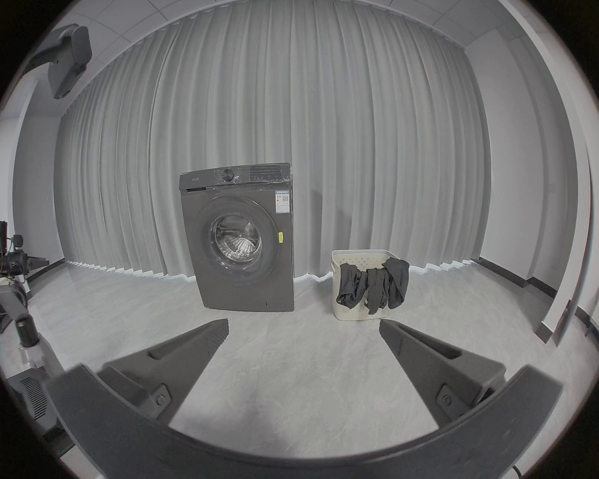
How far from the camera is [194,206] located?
757 millimetres

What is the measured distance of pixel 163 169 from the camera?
107.1cm

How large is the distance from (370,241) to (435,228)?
2.371 ft

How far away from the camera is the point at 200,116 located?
99.2 centimetres

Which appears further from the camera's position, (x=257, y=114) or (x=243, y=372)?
(x=257, y=114)

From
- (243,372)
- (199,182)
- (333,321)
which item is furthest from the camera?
(333,321)

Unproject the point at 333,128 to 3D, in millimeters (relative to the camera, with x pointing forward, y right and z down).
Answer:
(1049, 245, -825)

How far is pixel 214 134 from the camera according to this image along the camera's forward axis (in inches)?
40.11

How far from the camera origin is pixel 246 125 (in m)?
1.06

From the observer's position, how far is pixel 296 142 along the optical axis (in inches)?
41.35

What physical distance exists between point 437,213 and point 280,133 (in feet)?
5.01

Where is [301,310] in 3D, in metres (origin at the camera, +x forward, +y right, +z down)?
(0.980, 0.012, 0.449)

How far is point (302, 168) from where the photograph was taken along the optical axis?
113.6 centimetres

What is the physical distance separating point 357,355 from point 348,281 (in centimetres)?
36.2

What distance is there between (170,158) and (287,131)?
0.96 metres

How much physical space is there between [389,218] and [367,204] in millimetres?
232

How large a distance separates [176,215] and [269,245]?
96.0cm

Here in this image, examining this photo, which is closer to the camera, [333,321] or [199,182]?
[199,182]

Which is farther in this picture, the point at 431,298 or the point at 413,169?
the point at 413,169

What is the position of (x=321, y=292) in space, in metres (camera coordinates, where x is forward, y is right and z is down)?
(1.166, 0.159, 0.396)

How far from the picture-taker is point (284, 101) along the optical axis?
0.99m

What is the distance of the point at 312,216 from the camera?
1265 mm

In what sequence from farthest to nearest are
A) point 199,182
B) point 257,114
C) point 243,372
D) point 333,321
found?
point 257,114
point 333,321
point 199,182
point 243,372
